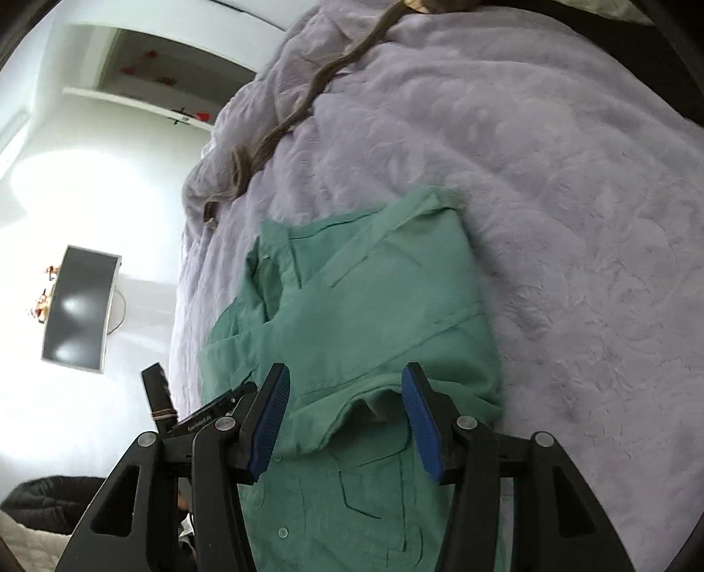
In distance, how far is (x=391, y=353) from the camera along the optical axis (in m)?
0.18

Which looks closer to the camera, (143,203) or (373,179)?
(373,179)

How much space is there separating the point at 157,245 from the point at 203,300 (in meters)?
1.21

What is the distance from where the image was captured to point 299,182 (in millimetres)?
365

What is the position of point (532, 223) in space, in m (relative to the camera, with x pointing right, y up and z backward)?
(0.117, 0.042, -0.150)

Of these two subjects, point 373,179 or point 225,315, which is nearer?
point 373,179

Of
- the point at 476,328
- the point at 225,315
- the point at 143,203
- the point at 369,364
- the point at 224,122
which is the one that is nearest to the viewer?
the point at 476,328

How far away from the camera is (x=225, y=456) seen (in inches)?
2.45

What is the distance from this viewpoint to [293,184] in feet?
1.22

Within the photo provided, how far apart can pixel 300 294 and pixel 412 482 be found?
18.9 centimetres

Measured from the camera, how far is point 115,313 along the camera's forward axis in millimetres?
1116

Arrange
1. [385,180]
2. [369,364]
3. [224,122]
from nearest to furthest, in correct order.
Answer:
[369,364]
[385,180]
[224,122]

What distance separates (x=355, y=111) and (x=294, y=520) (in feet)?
1.63

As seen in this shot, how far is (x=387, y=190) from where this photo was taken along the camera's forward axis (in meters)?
0.25

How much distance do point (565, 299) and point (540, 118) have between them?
141mm

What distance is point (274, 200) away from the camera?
0.43 metres

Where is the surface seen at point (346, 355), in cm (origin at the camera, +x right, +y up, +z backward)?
(-0.4, -5.3, -21.0)

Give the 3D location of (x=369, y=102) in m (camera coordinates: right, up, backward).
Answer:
(0.023, 0.236, -0.300)

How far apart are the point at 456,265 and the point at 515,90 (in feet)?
0.58

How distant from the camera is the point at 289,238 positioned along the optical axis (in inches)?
11.98

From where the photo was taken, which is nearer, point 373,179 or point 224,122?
point 373,179

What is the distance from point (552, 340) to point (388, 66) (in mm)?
377

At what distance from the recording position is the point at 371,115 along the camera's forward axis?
11.34 inches
